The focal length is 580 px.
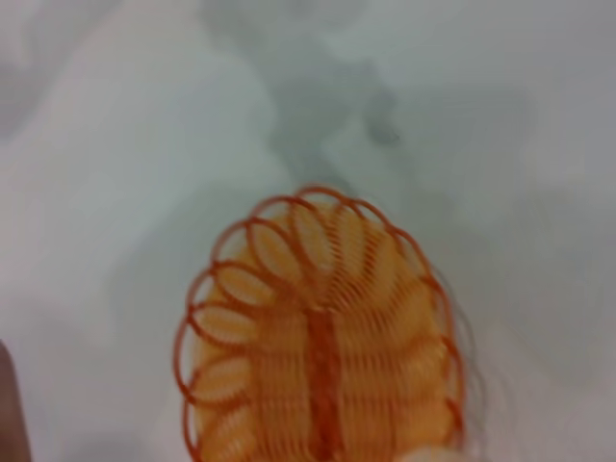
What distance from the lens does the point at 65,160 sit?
42.8 centimetres

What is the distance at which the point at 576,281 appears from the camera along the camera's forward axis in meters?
0.34

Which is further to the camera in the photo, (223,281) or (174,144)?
(174,144)

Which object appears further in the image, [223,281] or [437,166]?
[437,166]

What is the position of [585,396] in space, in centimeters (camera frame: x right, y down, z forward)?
(13.9, 8.4, 30.1)

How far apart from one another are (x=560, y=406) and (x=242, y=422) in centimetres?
16.2

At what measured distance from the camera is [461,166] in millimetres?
383

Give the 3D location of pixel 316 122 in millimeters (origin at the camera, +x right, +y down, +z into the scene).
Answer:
(1, -78, 414)

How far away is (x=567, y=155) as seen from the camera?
1.237 ft

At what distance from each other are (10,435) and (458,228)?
29.1 centimetres

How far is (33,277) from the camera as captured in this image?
38.8cm

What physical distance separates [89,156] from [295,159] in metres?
0.15

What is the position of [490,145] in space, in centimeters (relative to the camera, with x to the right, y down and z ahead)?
(11.6, -5.8, 38.7)

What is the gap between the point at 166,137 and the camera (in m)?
0.42

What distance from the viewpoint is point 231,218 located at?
0.39m

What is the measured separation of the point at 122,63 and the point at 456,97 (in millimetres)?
259

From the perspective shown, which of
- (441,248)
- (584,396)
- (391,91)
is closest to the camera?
(584,396)

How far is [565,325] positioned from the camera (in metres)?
0.32

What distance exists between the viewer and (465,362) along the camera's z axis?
1.035 ft

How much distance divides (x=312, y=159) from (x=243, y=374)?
16.3cm

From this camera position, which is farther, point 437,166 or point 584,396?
point 437,166

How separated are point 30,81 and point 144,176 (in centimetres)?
14.4

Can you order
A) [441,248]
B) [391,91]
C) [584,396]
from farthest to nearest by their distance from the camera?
[391,91]
[441,248]
[584,396]
